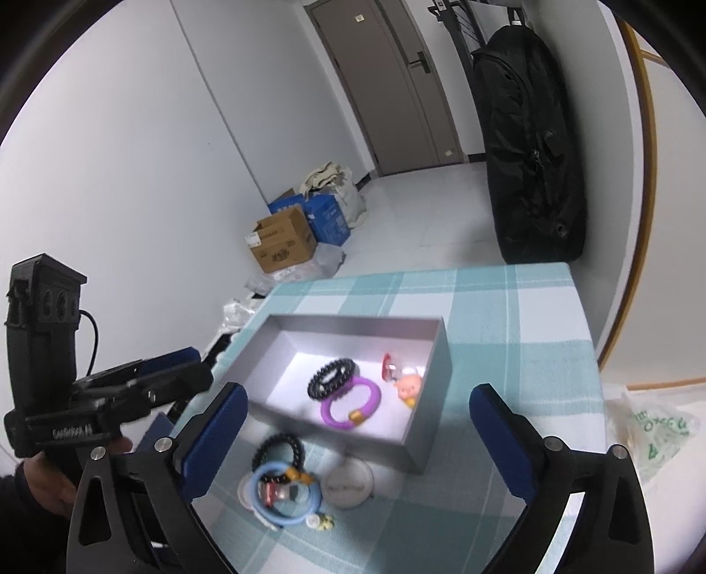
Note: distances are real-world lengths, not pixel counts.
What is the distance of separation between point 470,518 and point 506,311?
0.192 m

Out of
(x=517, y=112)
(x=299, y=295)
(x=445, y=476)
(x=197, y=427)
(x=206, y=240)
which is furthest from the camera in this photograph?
(x=206, y=240)

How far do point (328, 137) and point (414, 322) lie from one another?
7.006 feet

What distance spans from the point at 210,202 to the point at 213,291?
0.411 metres

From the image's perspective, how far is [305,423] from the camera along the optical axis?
0.537 ft

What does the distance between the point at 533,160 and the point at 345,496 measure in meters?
0.447

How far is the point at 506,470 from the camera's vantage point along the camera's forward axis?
0.215 feet

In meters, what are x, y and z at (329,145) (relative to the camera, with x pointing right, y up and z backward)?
(-0.237, 1.261, -1.864)

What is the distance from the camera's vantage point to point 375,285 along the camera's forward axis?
0.364 meters

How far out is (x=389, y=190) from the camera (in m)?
2.030

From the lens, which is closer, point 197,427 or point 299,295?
point 197,427

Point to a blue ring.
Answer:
(284, 498)

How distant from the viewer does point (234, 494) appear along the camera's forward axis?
7.33 inches

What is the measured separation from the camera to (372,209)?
179.8 centimetres

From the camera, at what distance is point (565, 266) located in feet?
0.821

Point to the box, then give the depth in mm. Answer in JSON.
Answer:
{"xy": [434, 397], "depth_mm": 172}

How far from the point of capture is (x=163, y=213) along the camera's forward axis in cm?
84.7

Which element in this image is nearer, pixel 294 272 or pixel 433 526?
pixel 433 526

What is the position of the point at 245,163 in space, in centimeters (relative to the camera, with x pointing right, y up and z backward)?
(-60.0, 74.4, -119.1)
